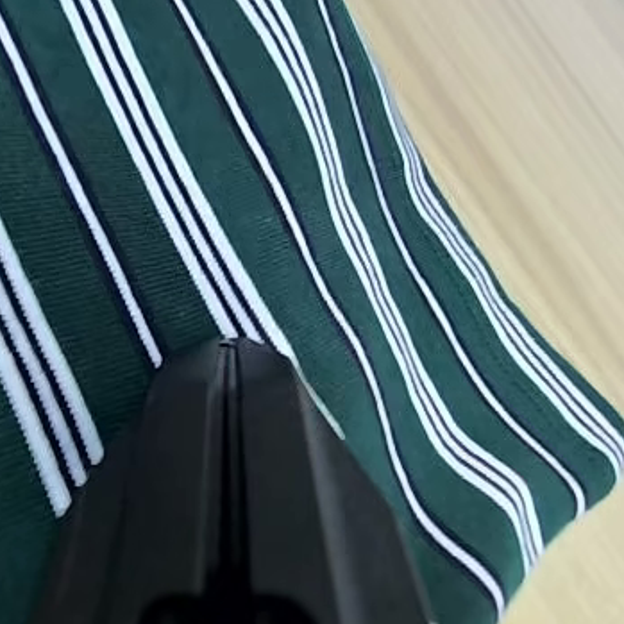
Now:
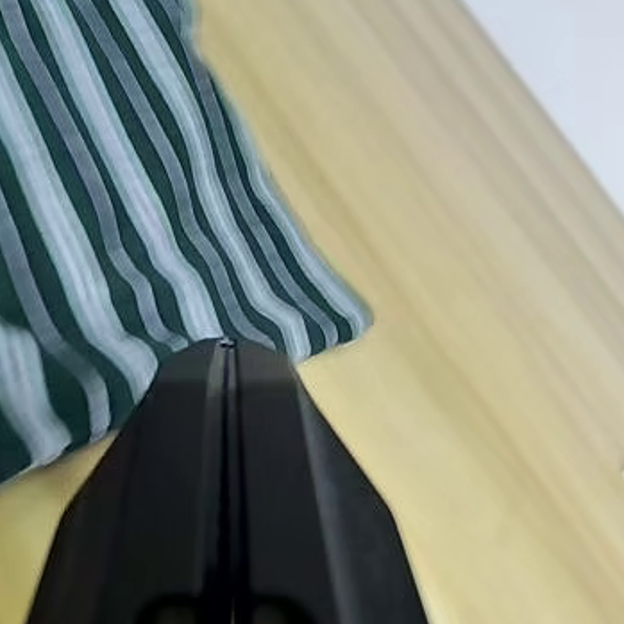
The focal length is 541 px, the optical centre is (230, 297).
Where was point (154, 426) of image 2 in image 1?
on the gripper
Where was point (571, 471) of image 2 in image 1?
out of view
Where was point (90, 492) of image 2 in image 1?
on the gripper
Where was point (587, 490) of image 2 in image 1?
out of view
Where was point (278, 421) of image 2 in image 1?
on the gripper
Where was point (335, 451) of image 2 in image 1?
on the gripper
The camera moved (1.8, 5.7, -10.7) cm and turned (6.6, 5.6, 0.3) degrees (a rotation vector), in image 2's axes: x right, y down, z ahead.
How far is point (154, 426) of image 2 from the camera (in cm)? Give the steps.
Same point in image 1: it moves with the camera, so can't triangulate
Depth by eye ≈ 6.7 cm
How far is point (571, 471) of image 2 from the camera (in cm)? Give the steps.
Same point in image 1: out of view, so can't triangulate
Depth by eye ≈ 27.1 cm
